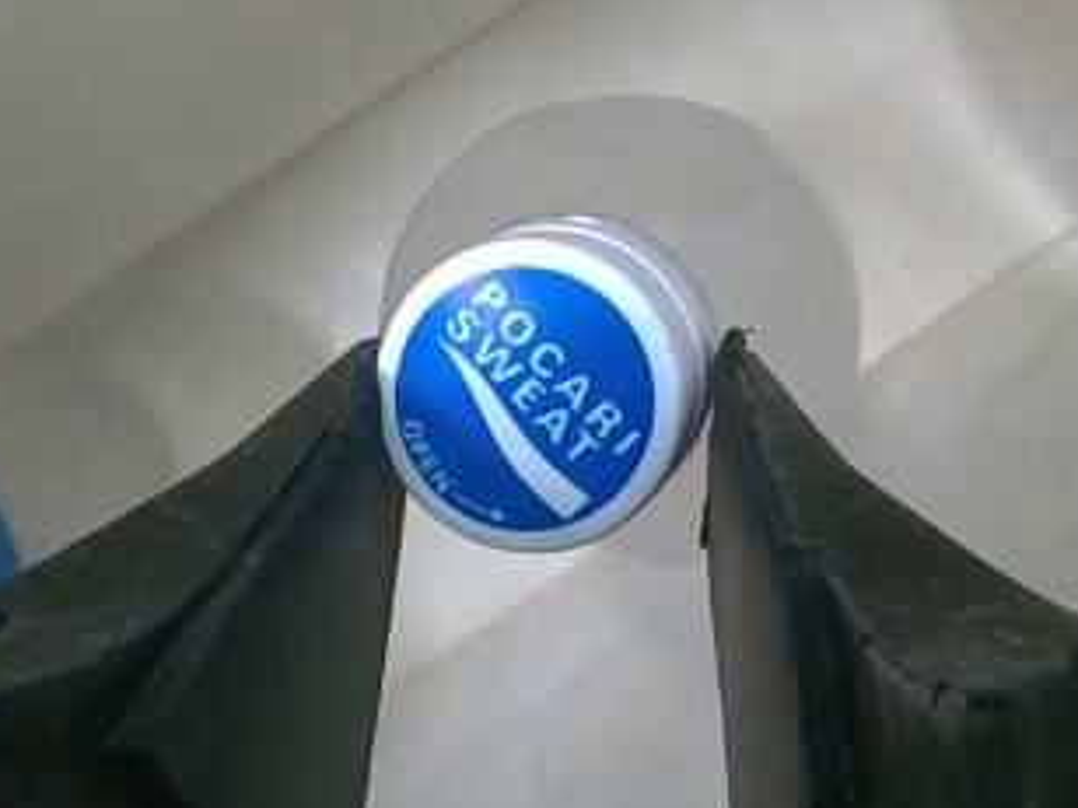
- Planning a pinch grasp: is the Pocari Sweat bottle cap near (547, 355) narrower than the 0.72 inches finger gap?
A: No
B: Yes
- A
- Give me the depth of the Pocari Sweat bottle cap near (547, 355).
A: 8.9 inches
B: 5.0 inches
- B
